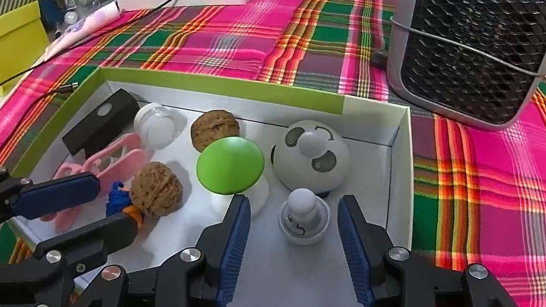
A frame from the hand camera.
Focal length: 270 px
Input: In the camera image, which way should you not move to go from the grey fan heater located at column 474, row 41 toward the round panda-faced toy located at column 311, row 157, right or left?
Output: right
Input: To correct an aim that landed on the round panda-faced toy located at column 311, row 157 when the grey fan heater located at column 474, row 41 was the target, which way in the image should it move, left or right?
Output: right
